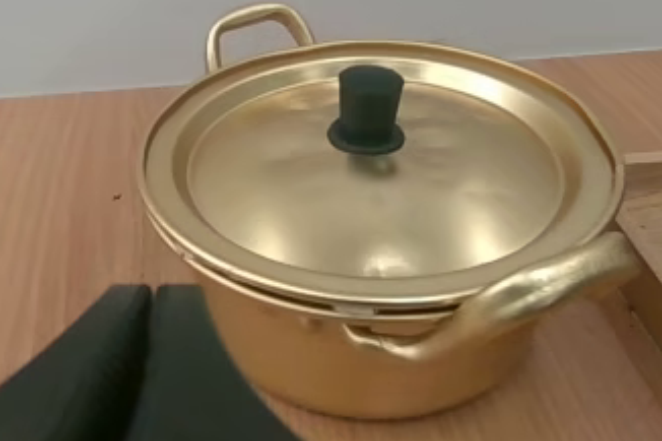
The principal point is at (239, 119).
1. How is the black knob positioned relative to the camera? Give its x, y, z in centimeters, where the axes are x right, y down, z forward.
(4.5, 0.4, 27.4)
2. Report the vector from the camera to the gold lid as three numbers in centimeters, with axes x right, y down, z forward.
(8.9, 2.1, 26.5)
